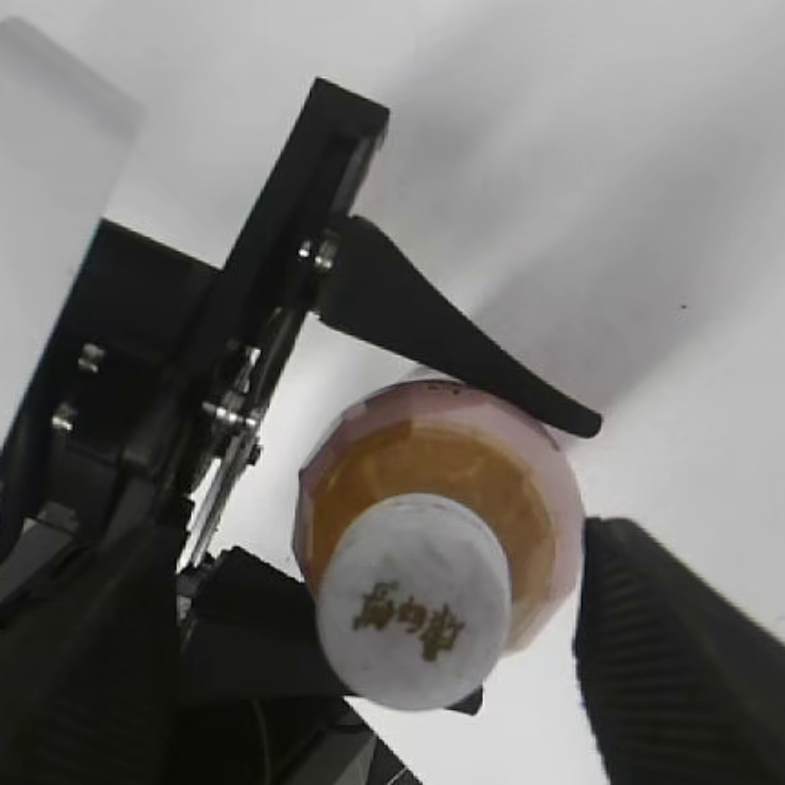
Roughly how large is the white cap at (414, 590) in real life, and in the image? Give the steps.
True size ≈ 3.3 cm
Opposite edges: (414, 494), (414, 709)
Size in pixels = 709 - 494 = 215 px
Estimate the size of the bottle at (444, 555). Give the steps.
True size ≈ 5.9 cm
Opposite edges: (327, 438), (529, 640)
Size in pixels = √((529 - 327)² + (640 - 438)²) = 286 px
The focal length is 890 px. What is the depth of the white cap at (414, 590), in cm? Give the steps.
Depth = focal length · true size / size in pixels = 890 · 3.3 / 215 = 13.7 cm
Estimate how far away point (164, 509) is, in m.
0.195
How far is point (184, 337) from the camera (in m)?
0.178
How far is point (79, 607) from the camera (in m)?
0.093
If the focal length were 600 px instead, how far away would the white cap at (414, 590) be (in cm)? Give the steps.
Depth = focal length · true size / size in pixels = 600 · 3.3 / 215 = 9.2 cm
